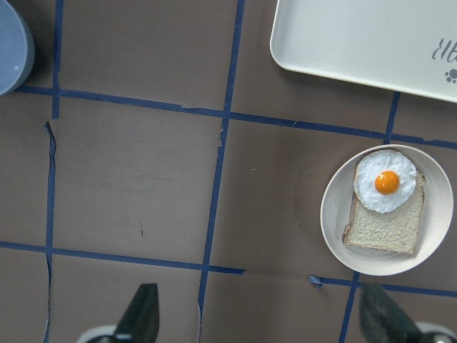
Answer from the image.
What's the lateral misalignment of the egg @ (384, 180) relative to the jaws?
Right 204 millimetres
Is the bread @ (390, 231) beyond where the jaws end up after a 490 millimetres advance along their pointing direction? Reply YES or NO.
NO
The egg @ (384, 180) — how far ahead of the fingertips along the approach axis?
306 millimetres
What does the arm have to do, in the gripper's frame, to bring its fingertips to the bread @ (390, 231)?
Right 228 millimetres, down 67 millimetres and forward 329 millimetres
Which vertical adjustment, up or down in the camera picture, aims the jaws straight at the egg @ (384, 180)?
Up
